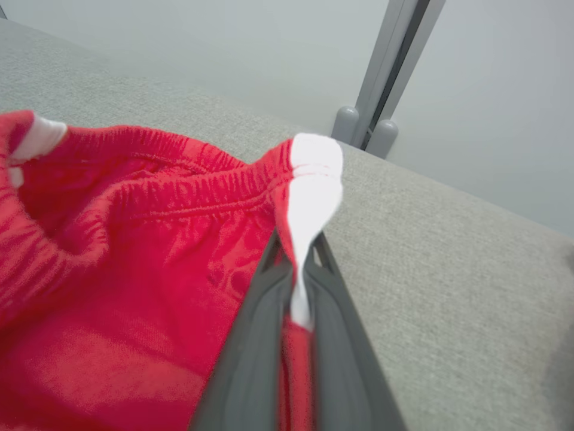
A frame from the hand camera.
Prompt: Which is farther out, the spot at pixel (485, 296) or the spot at pixel (440, 148)?
Response: The spot at pixel (440, 148).

Prompt: How far is the spot at pixel (565, 301) from me, looking through this camera?
Response: Approximately 19.1 centimeters.

Prompt: In this picture, how far from the camera is the spot at pixel (377, 88)?
Response: Approximately 45.6 centimeters.

Prompt: which of the spot at pixel (21, 17) and the spot at pixel (310, 83) does the camera see from farther away
Response: The spot at pixel (21, 17).

